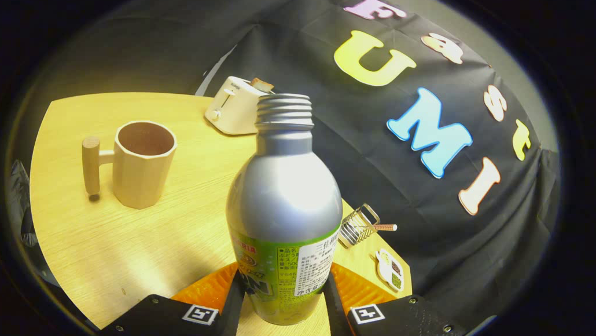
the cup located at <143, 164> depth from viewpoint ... 16.0 centimetres
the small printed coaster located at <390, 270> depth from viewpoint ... 41.2 centimetres
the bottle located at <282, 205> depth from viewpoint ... 7.6 centimetres
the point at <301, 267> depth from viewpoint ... 8.3 centimetres
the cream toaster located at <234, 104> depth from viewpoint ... 47.0 centimetres
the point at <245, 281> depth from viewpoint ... 9.7 centimetres
